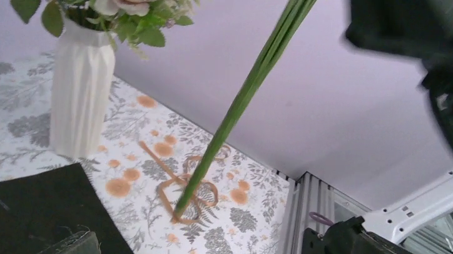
nearer to lens (the vase / the tan ribbon)	vase
the vase measured width (metres)	0.084
